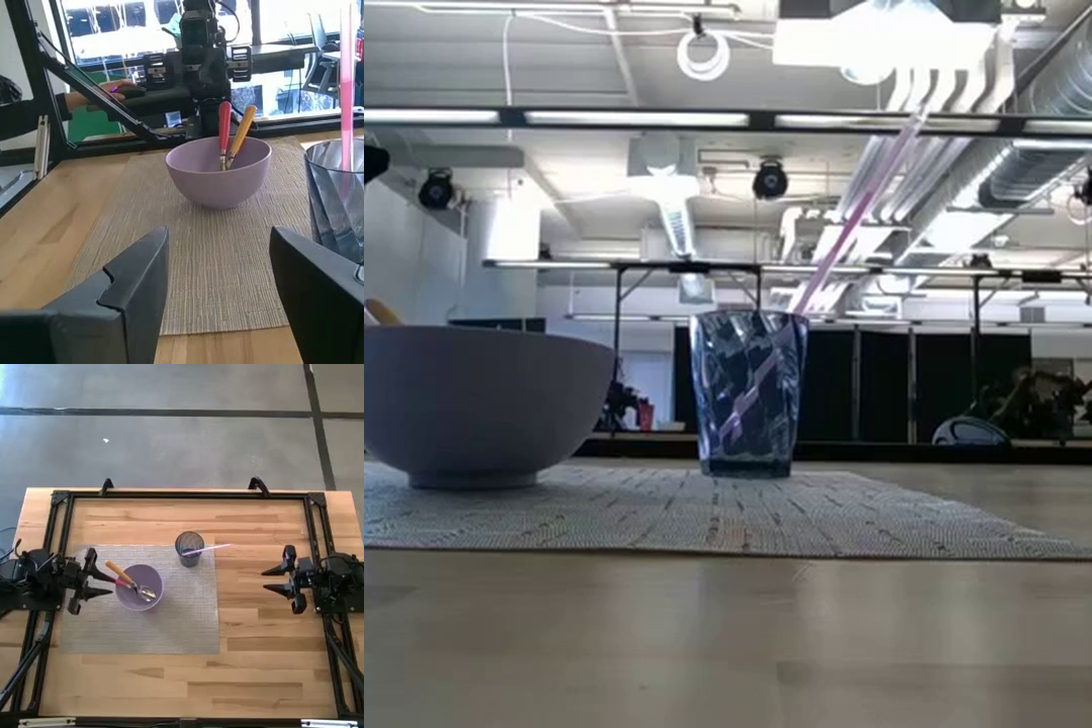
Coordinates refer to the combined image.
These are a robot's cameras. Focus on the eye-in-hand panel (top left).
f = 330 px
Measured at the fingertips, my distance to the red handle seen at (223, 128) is 425 millimetres.
